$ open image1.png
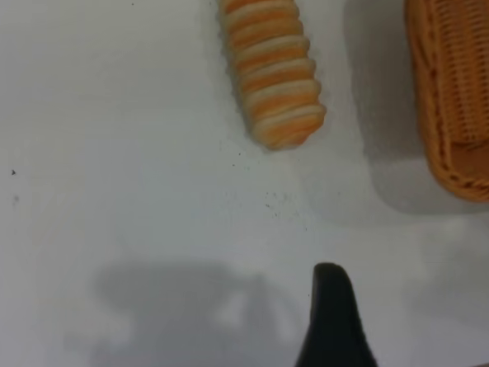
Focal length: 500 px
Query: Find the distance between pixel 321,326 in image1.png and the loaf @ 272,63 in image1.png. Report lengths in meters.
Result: 0.306
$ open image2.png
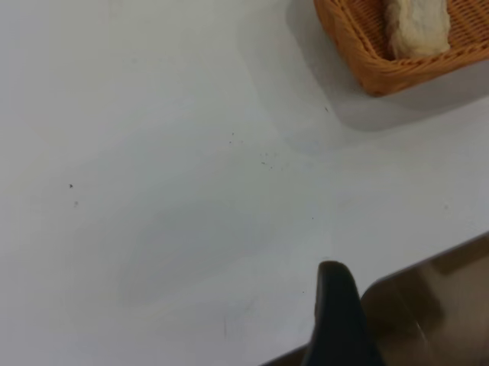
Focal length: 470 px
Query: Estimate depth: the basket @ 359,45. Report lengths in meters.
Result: 0.413
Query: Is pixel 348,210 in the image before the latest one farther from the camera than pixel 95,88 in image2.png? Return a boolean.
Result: False
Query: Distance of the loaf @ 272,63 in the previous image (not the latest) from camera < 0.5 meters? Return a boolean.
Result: True
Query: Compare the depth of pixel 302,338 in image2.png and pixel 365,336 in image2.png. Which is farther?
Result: pixel 302,338 in image2.png
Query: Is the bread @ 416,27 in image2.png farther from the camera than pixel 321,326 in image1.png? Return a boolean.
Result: True
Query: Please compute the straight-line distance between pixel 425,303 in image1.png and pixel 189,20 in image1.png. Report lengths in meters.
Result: 0.297
